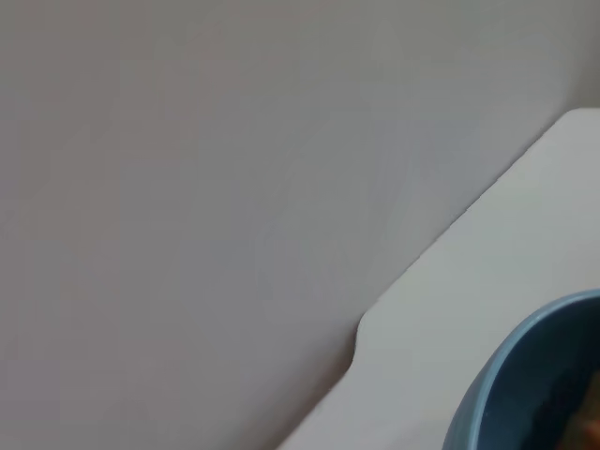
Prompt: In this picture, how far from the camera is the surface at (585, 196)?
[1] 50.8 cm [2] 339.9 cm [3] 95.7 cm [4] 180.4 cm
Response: 1

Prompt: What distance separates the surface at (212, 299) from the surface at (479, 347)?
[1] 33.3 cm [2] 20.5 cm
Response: 2

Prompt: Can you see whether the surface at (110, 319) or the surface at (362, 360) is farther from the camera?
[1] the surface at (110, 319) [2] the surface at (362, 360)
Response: 2

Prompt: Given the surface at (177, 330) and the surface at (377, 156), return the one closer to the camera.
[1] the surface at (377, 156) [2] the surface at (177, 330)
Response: 2

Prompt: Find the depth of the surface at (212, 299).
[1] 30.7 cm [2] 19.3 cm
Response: 1

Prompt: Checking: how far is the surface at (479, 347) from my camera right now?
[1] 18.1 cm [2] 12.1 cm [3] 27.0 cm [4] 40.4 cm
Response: 4

